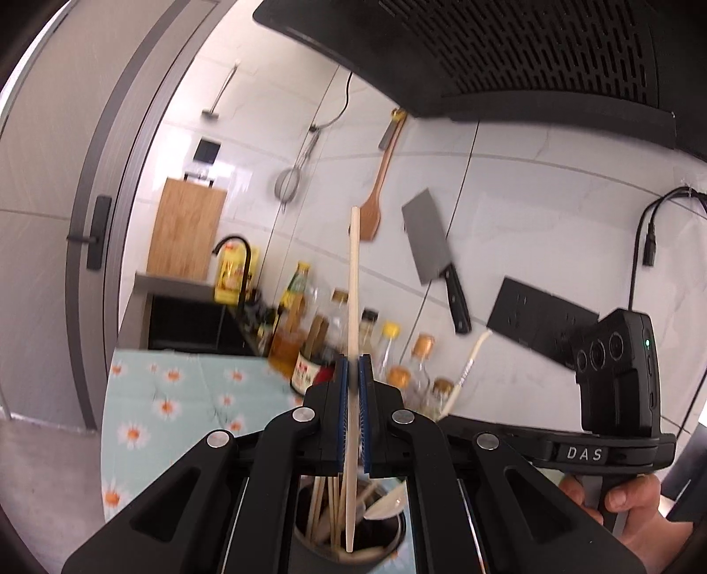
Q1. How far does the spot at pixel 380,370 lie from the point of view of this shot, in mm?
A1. About 493 millimeters from the camera.

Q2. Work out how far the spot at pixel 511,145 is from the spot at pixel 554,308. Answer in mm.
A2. Roughly 299 millimeters.

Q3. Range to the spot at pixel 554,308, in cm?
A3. It's 31.7 centimeters away.

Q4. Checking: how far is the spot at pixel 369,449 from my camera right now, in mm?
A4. Estimated at 69 millimeters.

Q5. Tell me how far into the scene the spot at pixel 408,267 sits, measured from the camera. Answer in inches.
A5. Around 21.2 inches.

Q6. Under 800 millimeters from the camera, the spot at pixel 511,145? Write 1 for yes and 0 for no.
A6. 1

